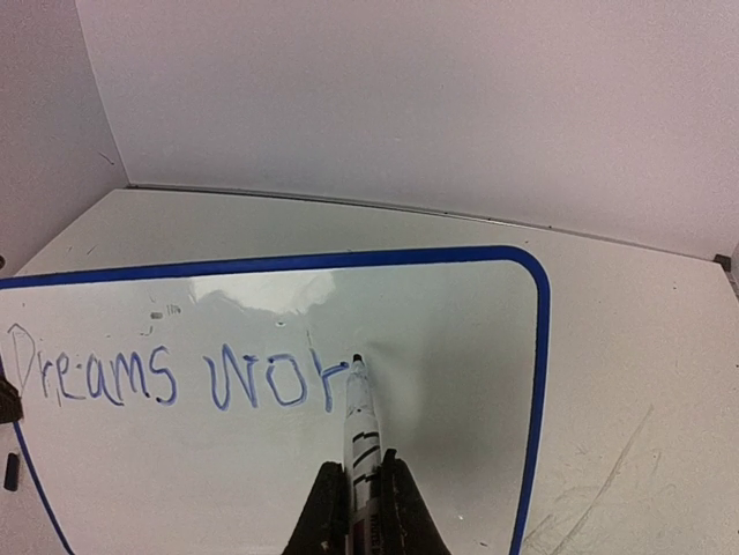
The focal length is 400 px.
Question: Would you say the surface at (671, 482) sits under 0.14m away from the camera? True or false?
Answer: False.

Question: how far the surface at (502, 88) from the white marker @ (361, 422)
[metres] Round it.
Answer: 0.45m.

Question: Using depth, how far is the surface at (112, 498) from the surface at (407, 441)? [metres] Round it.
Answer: 0.17m.

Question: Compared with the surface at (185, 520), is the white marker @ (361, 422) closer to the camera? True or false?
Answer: True.

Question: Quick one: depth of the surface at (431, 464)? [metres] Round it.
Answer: 0.16m.

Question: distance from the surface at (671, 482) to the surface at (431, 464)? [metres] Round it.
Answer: 0.24m.

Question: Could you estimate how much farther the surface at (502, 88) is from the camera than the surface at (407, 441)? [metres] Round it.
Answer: 0.26m.

